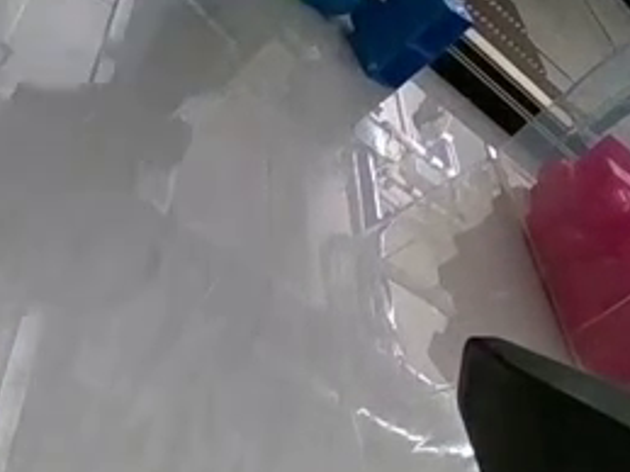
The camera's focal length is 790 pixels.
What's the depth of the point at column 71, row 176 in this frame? 268 millimeters from the camera.
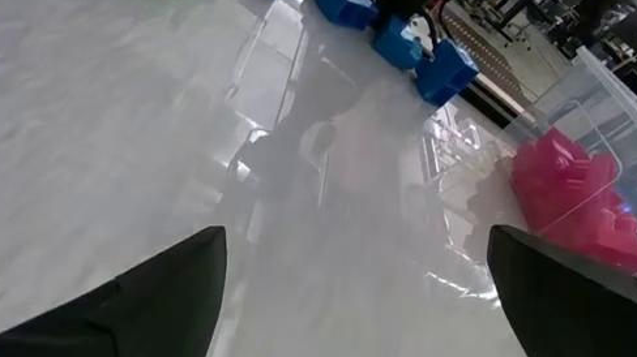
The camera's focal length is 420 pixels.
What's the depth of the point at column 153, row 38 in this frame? 291 millimeters from the camera.
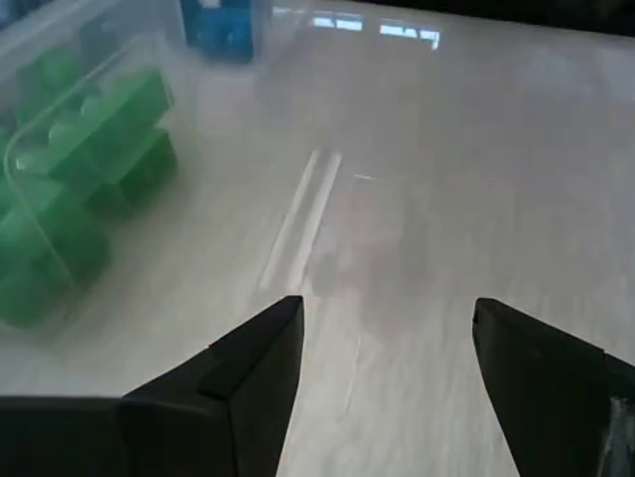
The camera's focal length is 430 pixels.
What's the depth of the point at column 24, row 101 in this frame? 198 millimeters from the camera.
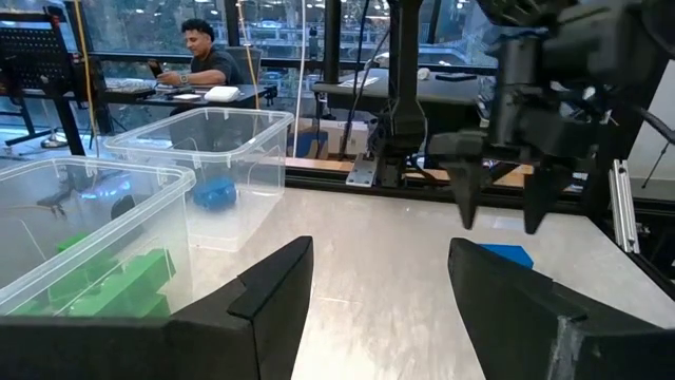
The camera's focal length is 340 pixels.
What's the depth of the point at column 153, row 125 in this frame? 503 millimeters from the camera.
